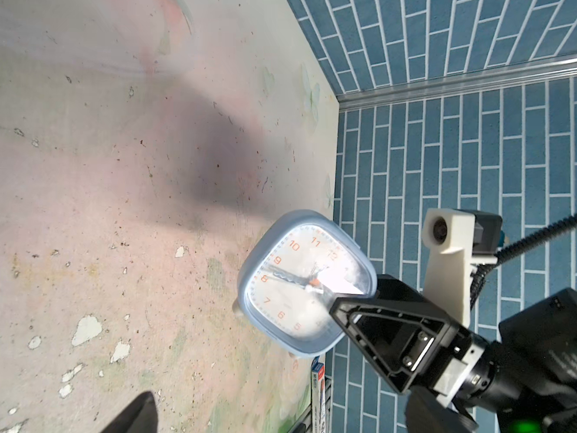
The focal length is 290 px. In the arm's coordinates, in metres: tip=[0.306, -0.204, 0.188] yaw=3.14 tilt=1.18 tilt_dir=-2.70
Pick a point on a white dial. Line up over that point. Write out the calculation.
White dial: at (282, 292)
Spot straight below the gripper: (8, 315)
Offset right in the image ≈ 0.114 m
Offset up in the image ≈ -0.003 m
Image right, in the arm's axes = (cos(yaw), sin(yaw)) = (cos(3.14), sin(3.14)) = (-1.000, 0.002)
Image up, in the arm's axes = (-sin(yaw), cos(yaw)) = (-0.002, -1.000)
Move = offset right × image right + offset up × image up = 0.114 × (-1.000, 0.002) + (-0.003) × (-0.002, -1.000) = (-0.114, 0.003) m
Goal = tip + move = (0.306, -0.204) + (-0.114, 0.003) = (0.192, -0.201) m
Length of the move = √((-0.114)² + 0.003²) = 0.114 m
Lined up before moving (within 0.02 m)? 0.114 ≥ 0.02, so no
